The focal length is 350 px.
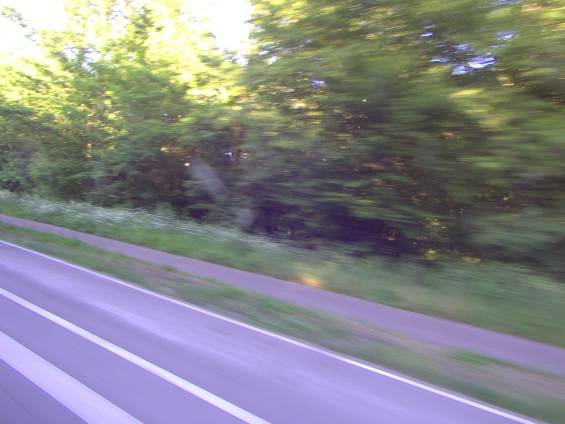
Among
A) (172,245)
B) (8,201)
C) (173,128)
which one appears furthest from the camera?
(8,201)

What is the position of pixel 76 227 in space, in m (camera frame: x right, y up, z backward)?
(-8.68, -0.64, -14.75)

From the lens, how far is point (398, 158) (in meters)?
9.04

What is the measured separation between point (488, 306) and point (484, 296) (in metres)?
0.37

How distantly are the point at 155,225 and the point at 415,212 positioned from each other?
967cm

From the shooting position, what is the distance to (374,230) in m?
11.9

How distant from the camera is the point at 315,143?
895cm

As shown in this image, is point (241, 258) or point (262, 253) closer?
point (262, 253)

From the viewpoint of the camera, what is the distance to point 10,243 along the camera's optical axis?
31.3ft

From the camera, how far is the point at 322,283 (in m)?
8.92

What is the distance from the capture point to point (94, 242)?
481 inches

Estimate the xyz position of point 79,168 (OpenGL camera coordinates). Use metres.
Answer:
(-10.90, 2.24, -18.92)

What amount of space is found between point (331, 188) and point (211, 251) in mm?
4121

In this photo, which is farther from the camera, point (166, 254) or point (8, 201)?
point (8, 201)

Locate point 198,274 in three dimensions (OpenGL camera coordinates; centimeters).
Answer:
(-209, -150, -866)

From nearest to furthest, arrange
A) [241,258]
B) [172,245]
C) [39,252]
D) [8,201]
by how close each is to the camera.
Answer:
[39,252]
[241,258]
[172,245]
[8,201]

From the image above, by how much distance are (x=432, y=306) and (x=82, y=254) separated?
29.4ft

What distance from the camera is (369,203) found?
9187 mm

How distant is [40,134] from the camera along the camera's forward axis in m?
22.7

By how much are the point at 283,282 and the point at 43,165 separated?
15936 mm

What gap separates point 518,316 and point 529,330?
0.36 m

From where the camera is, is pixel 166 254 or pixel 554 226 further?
pixel 166 254

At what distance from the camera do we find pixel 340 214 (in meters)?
11.1
